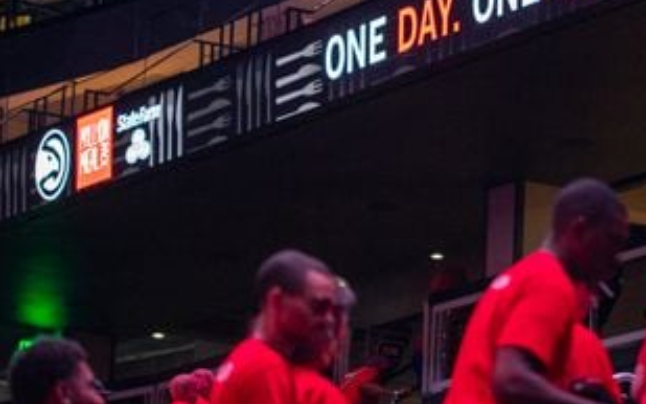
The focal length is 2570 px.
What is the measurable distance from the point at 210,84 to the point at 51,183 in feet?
9.55

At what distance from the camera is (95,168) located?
25.4m

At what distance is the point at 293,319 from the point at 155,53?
2217cm

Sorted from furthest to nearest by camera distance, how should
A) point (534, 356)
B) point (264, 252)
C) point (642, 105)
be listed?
1. point (264, 252)
2. point (642, 105)
3. point (534, 356)

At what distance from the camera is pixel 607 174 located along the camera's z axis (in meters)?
24.5

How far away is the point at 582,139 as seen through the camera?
23010 mm

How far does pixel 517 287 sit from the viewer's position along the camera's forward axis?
695 centimetres

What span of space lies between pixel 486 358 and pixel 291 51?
52.2 ft

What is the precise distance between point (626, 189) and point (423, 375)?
3.76 metres

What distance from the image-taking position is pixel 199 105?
945 inches

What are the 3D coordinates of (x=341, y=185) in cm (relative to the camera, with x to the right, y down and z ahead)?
(18, -16, 2491)

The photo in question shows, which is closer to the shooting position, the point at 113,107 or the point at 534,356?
the point at 534,356

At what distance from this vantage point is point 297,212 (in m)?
26.0

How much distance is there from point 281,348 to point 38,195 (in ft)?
63.7

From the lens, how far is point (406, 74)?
21146mm

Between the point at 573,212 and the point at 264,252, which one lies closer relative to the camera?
the point at 573,212

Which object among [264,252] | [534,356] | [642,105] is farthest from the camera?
[264,252]

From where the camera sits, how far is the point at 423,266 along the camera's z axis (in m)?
29.2

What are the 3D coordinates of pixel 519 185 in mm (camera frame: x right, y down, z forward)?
(1896, -160, 24781)

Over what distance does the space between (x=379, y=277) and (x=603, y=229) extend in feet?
74.0

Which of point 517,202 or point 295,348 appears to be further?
point 517,202

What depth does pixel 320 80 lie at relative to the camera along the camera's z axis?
22311 millimetres

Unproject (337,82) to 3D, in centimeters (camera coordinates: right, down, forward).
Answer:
(12, -102, 2204)
